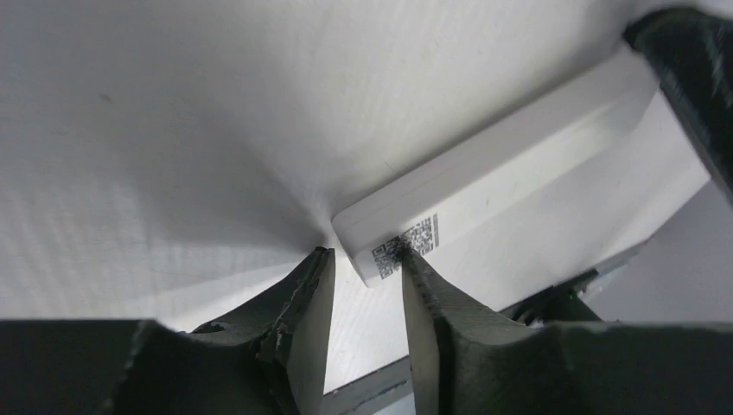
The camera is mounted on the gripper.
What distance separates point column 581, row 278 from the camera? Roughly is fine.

Roughly 51 cm.

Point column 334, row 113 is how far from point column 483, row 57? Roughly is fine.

Roughly 5 cm.

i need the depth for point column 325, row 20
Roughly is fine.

Roughly 9 cm.

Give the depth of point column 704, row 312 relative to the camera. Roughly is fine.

Roughly 63 cm.

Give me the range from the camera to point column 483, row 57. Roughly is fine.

Roughly 12 cm.

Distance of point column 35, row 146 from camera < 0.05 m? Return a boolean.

False

